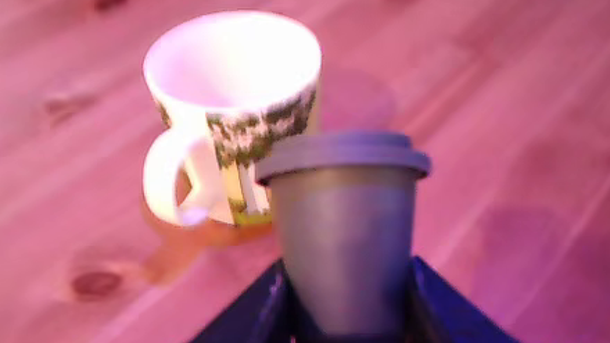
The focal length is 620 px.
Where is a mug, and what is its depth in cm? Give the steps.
Position in the image: (230, 78)
Opposite edges: (232, 13), (232, 224)
Span in pixels = 224 - 13 = 211 px
Actual span ≈ 10.8 cm
Distance = focal length × actual span / span in pixels = 620 × 10.8 / 211 = 31.7 cm
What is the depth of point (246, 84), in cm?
33.4
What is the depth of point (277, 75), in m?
0.33
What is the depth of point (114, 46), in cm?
44.8
